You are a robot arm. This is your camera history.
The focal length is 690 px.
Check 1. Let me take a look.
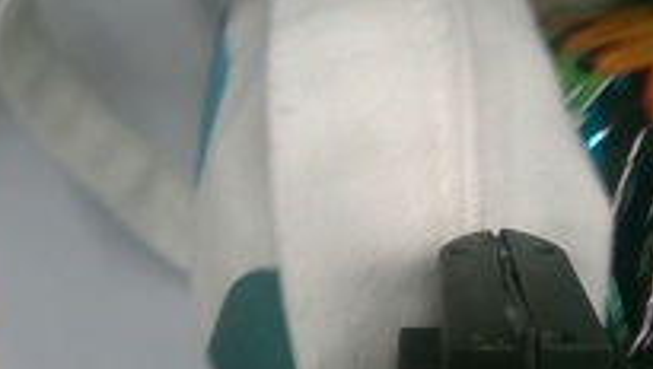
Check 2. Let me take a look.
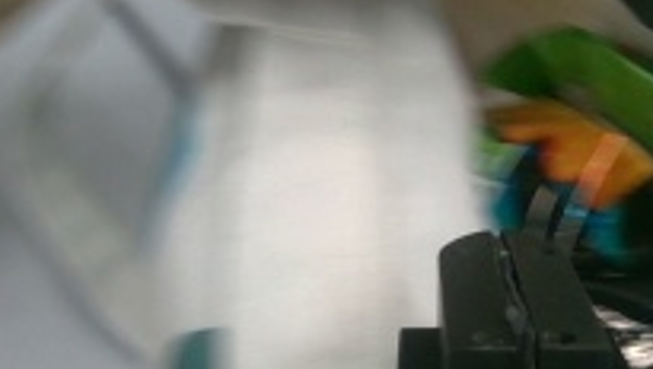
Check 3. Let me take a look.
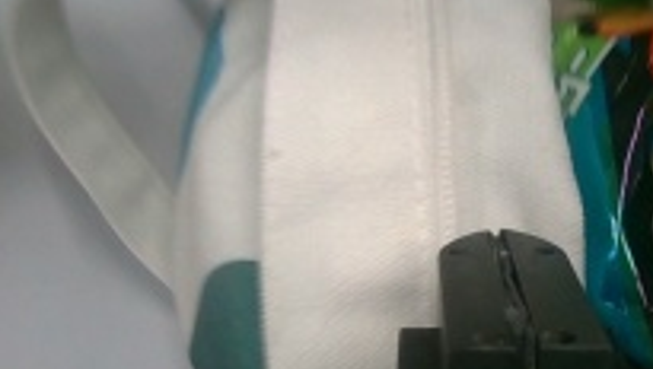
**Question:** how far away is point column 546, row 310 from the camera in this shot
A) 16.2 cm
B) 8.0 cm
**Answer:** B

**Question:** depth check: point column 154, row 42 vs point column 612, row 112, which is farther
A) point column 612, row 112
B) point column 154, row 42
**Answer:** B

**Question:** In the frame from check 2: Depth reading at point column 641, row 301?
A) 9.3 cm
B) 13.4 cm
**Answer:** B

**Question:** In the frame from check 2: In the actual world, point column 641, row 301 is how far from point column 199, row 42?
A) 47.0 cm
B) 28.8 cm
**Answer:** B

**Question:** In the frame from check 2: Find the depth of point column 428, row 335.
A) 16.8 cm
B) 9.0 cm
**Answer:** B

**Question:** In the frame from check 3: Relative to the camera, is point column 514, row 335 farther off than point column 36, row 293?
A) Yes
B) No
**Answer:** B

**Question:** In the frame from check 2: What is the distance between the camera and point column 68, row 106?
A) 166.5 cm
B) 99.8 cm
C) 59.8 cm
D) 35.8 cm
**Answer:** D

